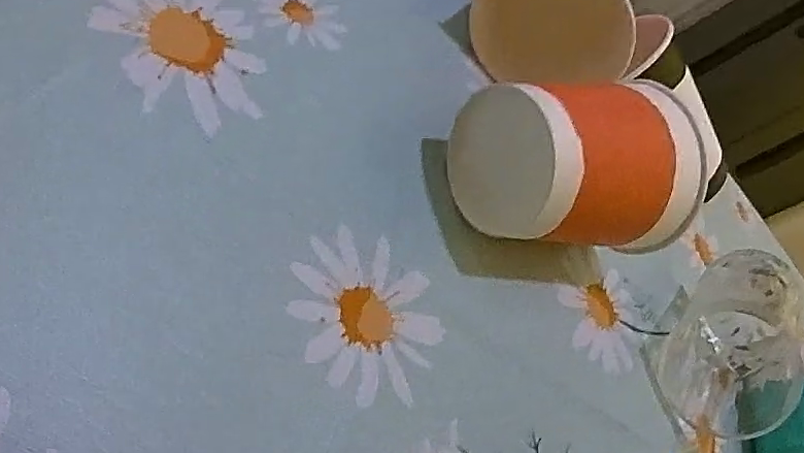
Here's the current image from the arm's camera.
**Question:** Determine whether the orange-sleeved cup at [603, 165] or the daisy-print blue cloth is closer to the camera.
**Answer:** daisy-print blue cloth

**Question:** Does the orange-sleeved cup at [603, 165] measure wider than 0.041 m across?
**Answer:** yes

